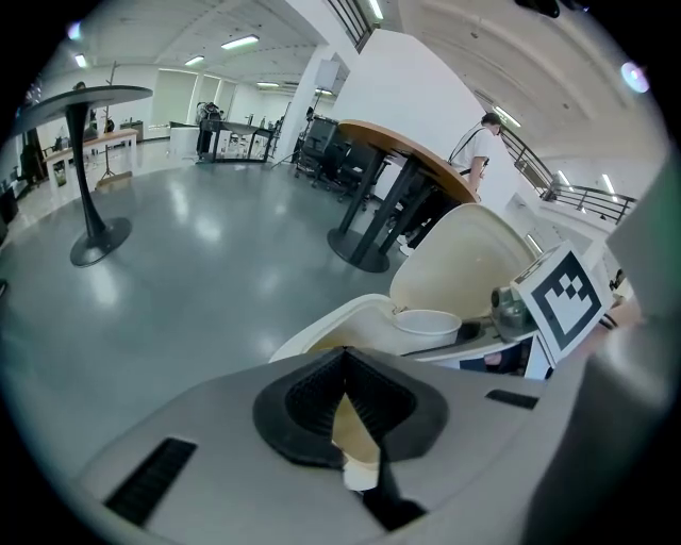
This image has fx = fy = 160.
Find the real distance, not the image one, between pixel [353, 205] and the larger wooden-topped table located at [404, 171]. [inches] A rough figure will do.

Approx. 22 in

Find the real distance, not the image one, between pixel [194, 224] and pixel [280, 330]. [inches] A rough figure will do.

Approx. 34 in

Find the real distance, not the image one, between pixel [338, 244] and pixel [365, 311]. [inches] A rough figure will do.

Approx. 38 in

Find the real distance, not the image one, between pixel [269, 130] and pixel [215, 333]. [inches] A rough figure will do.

Approx. 114 in

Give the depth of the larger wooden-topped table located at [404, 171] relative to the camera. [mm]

Approx. 727 mm

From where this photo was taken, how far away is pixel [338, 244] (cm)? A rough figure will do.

Approx. 120 cm

